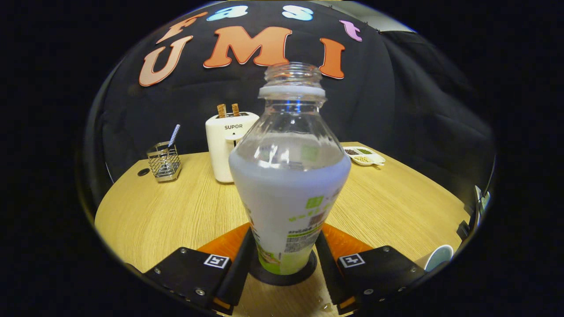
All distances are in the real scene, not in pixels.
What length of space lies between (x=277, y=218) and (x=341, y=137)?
75.0 centimetres

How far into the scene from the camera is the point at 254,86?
46.5cm

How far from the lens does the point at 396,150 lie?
32.46 inches

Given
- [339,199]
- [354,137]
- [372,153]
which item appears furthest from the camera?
[354,137]

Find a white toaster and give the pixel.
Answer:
(226, 145)

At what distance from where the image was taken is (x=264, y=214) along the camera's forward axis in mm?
70

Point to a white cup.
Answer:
(435,256)

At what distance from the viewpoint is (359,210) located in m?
0.245

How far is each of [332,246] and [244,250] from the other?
67mm

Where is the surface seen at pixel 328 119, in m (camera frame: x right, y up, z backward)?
(0.205, 0.250, -0.652)

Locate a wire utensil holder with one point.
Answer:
(164, 163)

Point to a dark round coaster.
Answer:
[304,272]

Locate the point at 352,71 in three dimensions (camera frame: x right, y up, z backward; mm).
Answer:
(354, 566, -552)

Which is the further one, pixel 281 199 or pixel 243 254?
pixel 243 254

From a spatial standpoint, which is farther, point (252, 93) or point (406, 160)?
point (406, 160)

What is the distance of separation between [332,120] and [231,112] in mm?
467

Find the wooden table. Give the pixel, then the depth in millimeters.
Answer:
[167,211], 195 millimeters

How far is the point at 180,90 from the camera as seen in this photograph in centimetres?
36.5

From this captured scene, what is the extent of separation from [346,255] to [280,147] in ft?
0.301

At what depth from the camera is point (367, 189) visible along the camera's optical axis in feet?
1.014

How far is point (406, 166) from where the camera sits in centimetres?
43.0

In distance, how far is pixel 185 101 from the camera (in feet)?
1.303
